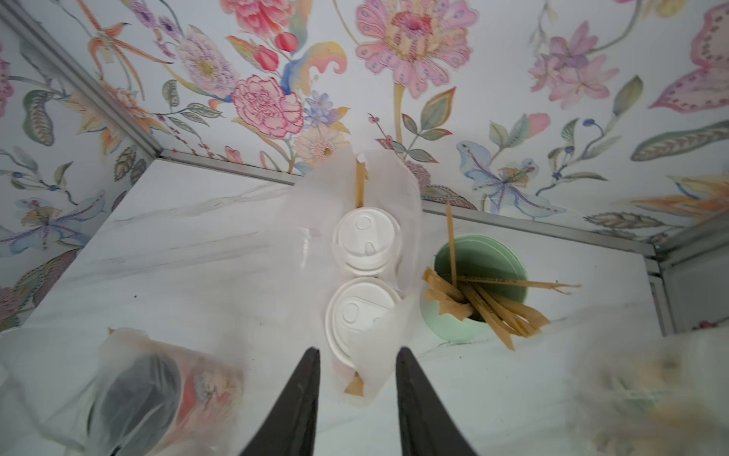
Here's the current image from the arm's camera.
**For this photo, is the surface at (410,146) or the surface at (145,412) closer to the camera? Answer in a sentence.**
Checking the surface at (410,146) against the surface at (145,412), the one with less depth is the surface at (145,412).

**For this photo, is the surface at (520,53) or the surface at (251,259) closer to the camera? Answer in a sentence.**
Checking the surface at (520,53) against the surface at (251,259), the one with less depth is the surface at (520,53).

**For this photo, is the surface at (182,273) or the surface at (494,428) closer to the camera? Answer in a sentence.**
Checking the surface at (182,273) against the surface at (494,428), the one with less depth is the surface at (494,428).

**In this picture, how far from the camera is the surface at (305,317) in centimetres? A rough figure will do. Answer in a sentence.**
The range from the camera to the surface at (305,317) is 45 cm.

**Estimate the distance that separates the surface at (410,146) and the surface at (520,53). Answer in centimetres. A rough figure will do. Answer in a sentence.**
The Euclidean distance from the surface at (410,146) to the surface at (520,53) measures 20 cm.

